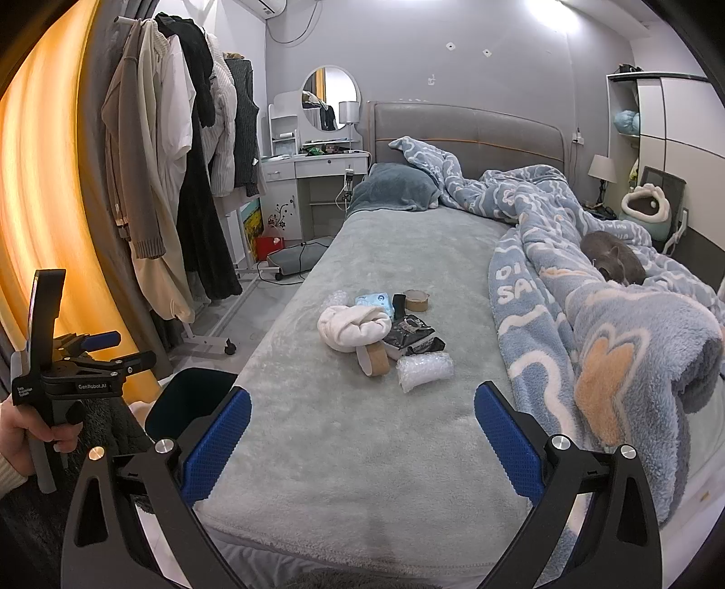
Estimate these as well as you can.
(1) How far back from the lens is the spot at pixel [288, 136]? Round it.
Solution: 174 cm
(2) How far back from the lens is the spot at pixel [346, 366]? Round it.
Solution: 35 cm
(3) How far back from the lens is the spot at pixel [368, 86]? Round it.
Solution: 156 cm
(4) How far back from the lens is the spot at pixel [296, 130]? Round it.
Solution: 172 cm
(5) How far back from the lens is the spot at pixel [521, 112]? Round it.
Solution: 147 cm
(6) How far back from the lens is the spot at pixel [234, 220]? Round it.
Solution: 147 cm
